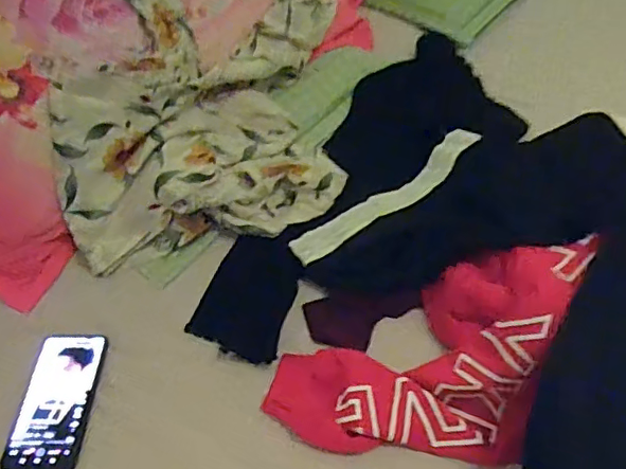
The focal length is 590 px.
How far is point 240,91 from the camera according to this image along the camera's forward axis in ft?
2.680

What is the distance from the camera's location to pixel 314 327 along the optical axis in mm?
676

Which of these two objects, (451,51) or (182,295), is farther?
(451,51)

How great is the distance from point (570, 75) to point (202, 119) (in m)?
0.543

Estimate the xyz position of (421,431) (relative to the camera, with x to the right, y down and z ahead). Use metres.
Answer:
(0.106, 0.194, 0.586)

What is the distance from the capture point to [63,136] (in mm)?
691

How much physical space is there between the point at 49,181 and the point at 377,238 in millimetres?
420

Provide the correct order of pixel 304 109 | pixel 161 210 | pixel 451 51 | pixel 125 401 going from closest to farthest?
pixel 125 401 → pixel 161 210 → pixel 304 109 → pixel 451 51

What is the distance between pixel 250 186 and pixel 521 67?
47.1 cm

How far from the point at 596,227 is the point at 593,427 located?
231 millimetres

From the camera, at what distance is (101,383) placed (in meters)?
0.671

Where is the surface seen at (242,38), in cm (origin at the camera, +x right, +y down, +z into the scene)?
(-9.9, -27.2, 81.8)

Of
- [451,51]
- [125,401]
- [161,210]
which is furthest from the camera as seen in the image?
[451,51]

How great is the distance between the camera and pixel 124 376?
0.674 meters

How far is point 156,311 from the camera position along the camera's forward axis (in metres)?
0.712

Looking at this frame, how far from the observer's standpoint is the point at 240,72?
0.797 metres

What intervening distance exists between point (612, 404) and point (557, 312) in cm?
9.5

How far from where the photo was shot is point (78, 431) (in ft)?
2.079

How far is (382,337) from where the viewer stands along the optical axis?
0.670 metres

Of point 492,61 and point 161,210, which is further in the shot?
point 492,61

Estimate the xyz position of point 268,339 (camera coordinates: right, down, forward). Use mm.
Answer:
(-50, 118, 664)

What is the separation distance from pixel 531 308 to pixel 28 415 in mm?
536

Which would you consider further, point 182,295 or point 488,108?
point 488,108
